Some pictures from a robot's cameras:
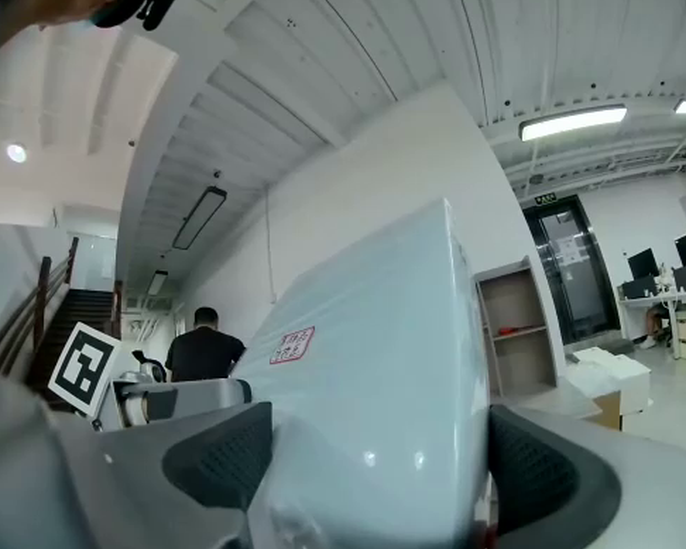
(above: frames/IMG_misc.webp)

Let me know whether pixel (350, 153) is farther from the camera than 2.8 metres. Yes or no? no
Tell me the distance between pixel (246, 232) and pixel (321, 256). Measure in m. approx. 1.33 metres
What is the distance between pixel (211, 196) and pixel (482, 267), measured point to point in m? approx. 2.20 metres
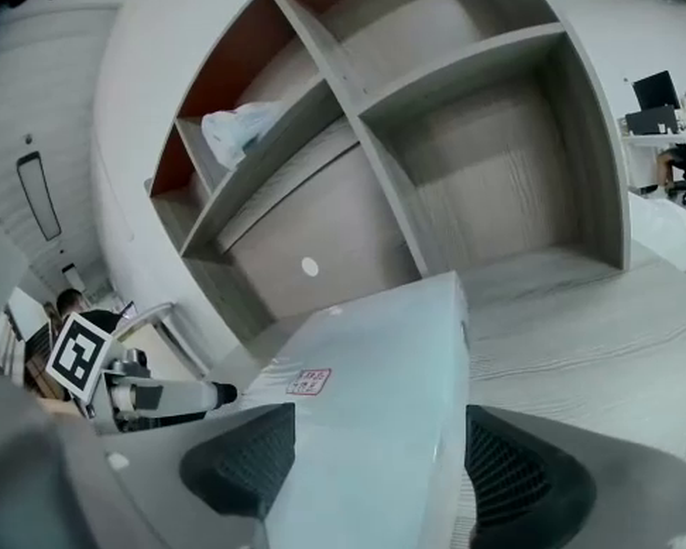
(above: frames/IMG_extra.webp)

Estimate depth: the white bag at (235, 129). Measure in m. approx. 0.27 metres
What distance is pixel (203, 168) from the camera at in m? approx. 0.39 metres
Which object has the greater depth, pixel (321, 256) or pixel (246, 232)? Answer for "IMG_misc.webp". pixel (246, 232)
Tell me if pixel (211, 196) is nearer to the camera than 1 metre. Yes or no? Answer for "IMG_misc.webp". no
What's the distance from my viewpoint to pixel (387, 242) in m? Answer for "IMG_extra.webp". approx. 0.41 metres
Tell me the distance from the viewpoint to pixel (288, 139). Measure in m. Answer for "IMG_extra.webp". approx. 0.33 metres
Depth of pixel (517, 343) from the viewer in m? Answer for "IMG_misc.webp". approx. 0.78 metres
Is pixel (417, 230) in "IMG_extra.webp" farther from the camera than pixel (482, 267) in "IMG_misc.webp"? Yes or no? no
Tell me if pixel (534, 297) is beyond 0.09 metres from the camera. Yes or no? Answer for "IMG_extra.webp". yes
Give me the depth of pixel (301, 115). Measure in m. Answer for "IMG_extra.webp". approx. 0.27 metres
